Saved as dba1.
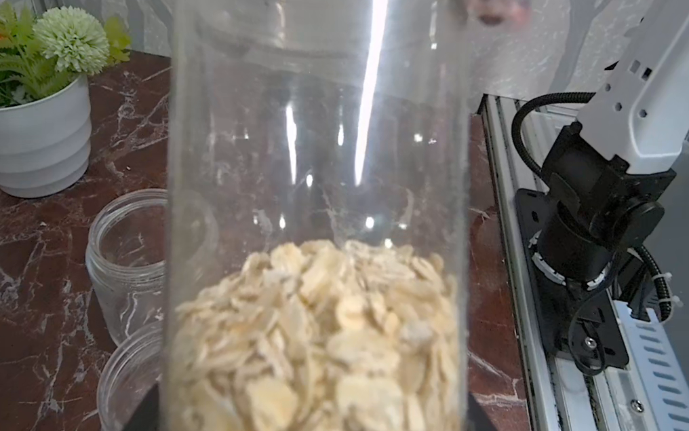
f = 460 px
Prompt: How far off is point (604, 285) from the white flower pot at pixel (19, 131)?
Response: 56.3 cm

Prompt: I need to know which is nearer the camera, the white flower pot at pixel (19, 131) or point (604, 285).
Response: The white flower pot at pixel (19, 131)

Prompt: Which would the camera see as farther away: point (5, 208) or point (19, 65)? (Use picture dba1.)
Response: Point (5, 208)

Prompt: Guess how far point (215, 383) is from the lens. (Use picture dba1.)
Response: 6.7 cm

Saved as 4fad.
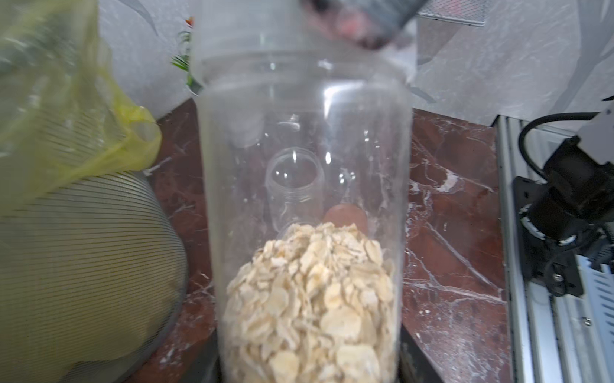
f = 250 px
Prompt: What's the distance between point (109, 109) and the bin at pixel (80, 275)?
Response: 11.7 cm

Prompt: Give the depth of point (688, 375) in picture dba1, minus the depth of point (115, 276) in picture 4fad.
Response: 22.1 cm

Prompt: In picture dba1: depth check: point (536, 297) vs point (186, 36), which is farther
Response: Point (536, 297)

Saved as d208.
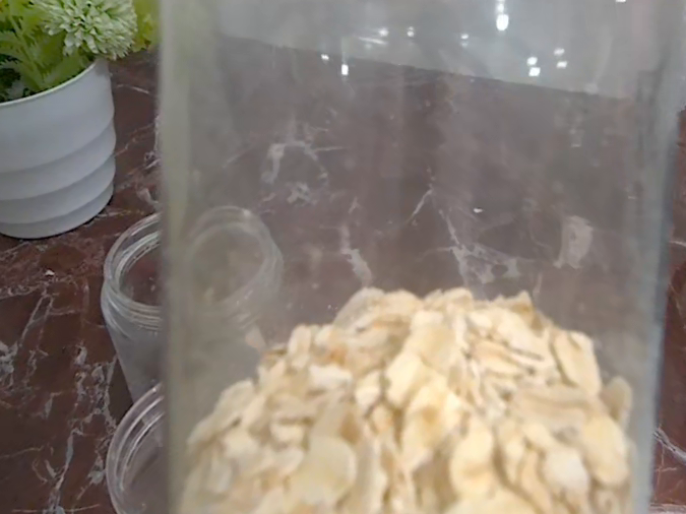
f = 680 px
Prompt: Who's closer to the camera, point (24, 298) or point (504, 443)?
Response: Point (504, 443)

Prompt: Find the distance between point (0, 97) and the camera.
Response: 48.3 cm

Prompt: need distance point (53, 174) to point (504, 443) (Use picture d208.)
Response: 49.0 cm

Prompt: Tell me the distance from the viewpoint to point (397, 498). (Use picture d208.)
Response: 5.7 cm

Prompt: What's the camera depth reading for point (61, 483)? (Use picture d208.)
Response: 39.4 cm

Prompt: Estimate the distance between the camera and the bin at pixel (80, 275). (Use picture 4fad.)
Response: 18.5 cm

